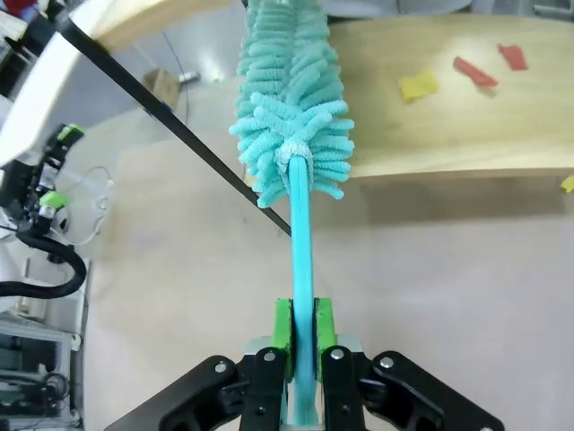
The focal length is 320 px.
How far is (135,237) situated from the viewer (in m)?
0.521

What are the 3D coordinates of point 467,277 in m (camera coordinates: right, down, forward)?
(0.214, 0.064, 0.336)

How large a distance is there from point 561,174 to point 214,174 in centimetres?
46.1

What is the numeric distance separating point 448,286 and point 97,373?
0.572 m

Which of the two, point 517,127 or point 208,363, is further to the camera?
point 517,127

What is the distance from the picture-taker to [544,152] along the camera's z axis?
0.200 metres

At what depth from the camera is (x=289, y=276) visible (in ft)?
1.344

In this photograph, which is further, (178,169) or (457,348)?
(178,169)

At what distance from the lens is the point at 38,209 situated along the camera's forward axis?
0.997 ft

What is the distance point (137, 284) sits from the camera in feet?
1.603

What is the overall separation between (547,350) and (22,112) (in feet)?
6.156

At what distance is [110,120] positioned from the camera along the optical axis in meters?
2.287

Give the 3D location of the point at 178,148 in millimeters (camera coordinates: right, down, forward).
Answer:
(-193, -133, 554)

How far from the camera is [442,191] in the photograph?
1.243 ft

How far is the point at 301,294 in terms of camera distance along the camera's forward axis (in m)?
0.139

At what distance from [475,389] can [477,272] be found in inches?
5.46

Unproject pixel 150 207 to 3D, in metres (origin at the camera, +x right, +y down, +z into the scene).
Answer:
(-0.236, -0.025, 0.531)

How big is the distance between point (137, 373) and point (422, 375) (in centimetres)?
48.1

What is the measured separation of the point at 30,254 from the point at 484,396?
288.6 centimetres

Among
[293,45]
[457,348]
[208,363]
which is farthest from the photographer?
[457,348]

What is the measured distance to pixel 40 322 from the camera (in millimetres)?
1772

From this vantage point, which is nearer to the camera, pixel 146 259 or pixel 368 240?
pixel 368 240

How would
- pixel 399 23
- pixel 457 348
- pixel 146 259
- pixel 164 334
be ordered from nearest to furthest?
pixel 399 23, pixel 457 348, pixel 164 334, pixel 146 259
